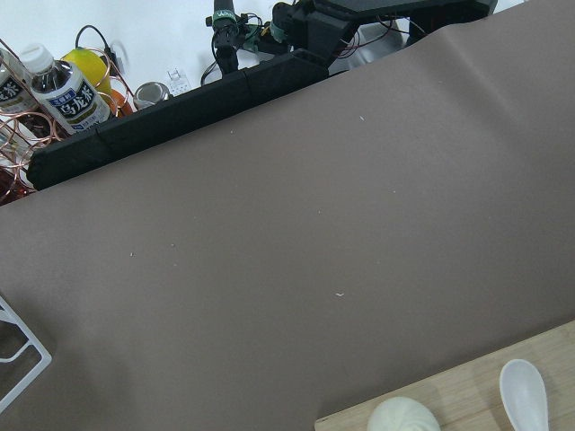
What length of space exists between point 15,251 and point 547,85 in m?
0.659

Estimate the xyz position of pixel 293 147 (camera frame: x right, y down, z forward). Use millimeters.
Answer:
(6, -85, 502)

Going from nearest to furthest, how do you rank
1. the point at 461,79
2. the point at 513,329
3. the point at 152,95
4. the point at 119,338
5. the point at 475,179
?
1. the point at 513,329
2. the point at 119,338
3. the point at 475,179
4. the point at 461,79
5. the point at 152,95

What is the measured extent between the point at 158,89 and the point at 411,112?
367 millimetres

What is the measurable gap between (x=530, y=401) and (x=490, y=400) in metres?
0.031

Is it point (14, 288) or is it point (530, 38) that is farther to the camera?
point (530, 38)

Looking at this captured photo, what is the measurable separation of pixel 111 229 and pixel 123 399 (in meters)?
0.185

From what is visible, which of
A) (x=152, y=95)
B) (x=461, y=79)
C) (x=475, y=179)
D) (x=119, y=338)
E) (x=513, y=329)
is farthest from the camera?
(x=152, y=95)

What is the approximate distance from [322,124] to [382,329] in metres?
0.252

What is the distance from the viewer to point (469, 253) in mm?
427

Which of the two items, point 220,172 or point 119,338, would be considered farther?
point 220,172

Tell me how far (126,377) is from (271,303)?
159mm

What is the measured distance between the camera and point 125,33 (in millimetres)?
760

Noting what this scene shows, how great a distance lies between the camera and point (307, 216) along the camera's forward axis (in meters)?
0.463

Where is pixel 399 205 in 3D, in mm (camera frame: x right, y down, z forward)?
(122, -14, 457)

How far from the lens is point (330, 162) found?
489mm

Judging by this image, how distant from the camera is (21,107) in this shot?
1.796 ft

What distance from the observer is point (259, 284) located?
0.436 metres

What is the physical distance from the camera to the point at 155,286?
447mm

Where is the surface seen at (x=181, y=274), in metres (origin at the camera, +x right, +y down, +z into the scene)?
(-0.114, 0.061, 0.450)

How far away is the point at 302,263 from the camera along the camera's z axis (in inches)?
17.36

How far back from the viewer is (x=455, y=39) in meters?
0.547

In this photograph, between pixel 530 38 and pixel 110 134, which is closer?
pixel 110 134
